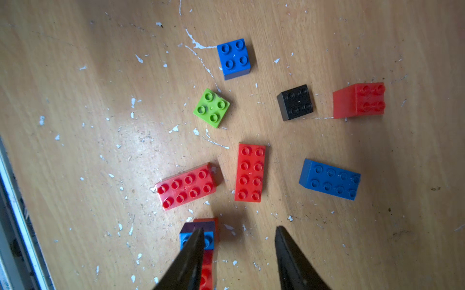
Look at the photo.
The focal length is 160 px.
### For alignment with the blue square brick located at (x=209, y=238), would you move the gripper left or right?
left

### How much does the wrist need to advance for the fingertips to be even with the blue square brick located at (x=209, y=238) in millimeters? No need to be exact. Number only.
37

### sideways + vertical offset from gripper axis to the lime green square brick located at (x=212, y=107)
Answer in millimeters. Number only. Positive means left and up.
27, 41

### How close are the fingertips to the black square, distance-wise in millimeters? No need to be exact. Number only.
147

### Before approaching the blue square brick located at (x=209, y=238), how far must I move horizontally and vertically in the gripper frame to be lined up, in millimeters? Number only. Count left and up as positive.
26, -54

